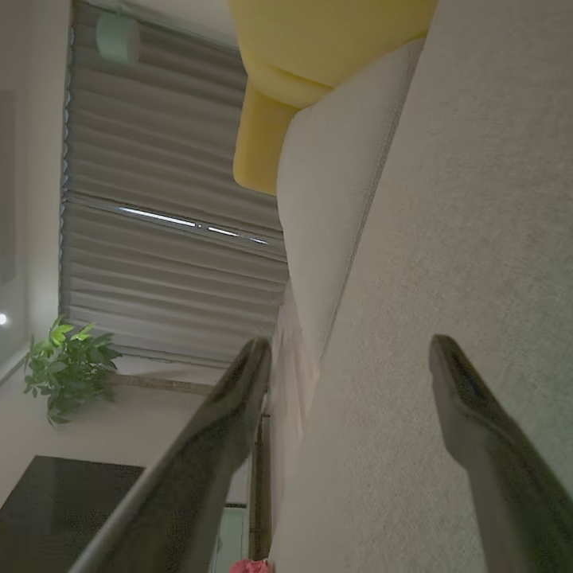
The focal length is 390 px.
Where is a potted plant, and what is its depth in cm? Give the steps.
Position in the image: (69, 360)
Endpoints: (50, 327), (86, 402)
Size in the image = sqrt((86 - 50)^2 + (402 - 327)^2) = 83 px
Actual size ≈ 66.6 cm
Distance from the camera = focal length * actual size / size in the image = 390 * 66.6 / 83 = 312.9 cm
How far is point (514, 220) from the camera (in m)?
0.18
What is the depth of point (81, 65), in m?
2.92
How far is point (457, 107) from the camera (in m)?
0.25
